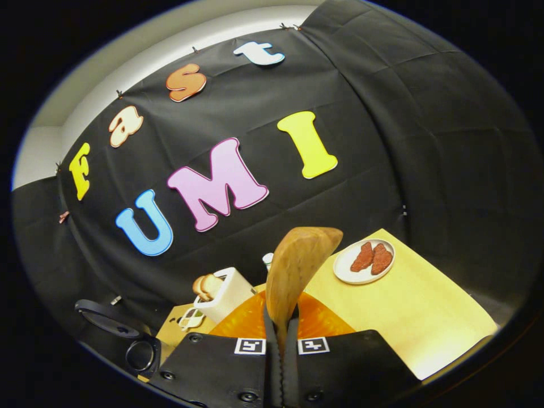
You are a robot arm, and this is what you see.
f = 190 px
Prompt: Report the depth value at the surface at <260, 109>. I need it in centimeters. Just the number.
Response: 66.2

Prompt: Report the depth value at the surface at <260, 120>. I need it in centimeters. Just the number.
Response: 67.0

Prompt: Report the depth value at the surface at <324, 160>. I need it in centimeters. Just the number.
Response: 69.9

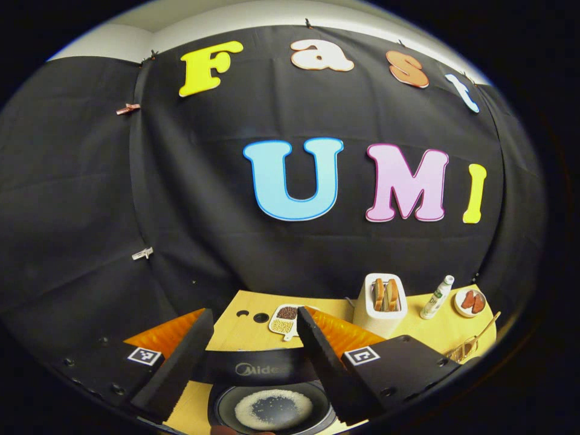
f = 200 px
Prompt: Report the depth value at the surface at <367, 287>. I need it in centimeters. Just the number.
Response: 54.1

Prompt: Report the depth value at the surface at <313, 356>. I need it in centimeters. Just the number.
Response: 8.7

Prompt: Report the depth value at the surface at <122, 180>. I need it in centimeters. Just the number.
Response: 55.8

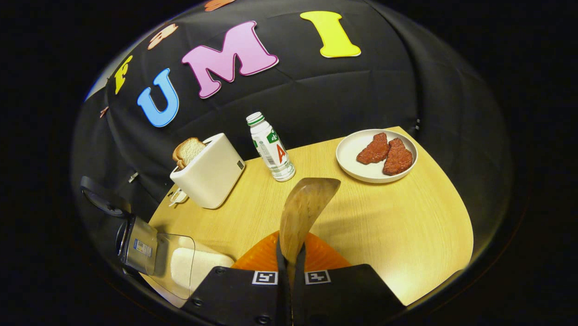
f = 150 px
Prompt: Report the depth value at the surface at <332, 140>. I need it in centimeters. Just the number.
Response: 44.9

Prompt: Report the depth value at the surface at <233, 258>. I need it in centimeters. Just the number.
Response: 22.2

Prompt: Report the depth value at the surface at <381, 135>. I need it in centimeters. Just the number.
Response: 33.5

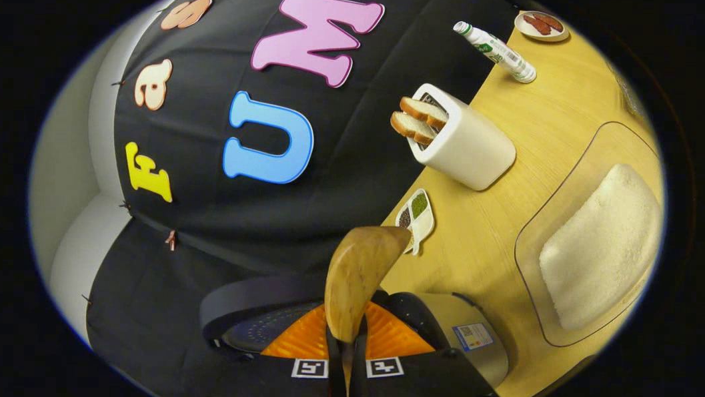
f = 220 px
Prompt: Report the depth value at the surface at <426, 183>. I need it in centimeters. Just the number.
Response: 58.4

Prompt: Report the depth value at the surface at <230, 119>. I need it in centimeters. Just the number.
Response: 54.8

Prompt: Report the depth value at the surface at <439, 91>. I need it in centimeters. Just the number.
Response: 32.0

